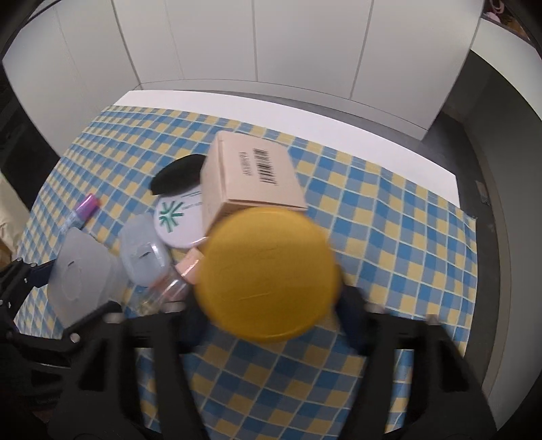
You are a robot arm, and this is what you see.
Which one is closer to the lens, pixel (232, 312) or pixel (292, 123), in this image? Pixel (232, 312).
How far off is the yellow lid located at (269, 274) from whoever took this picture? 7.9 centimetres.
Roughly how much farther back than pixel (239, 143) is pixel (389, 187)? 5.3 centimetres.
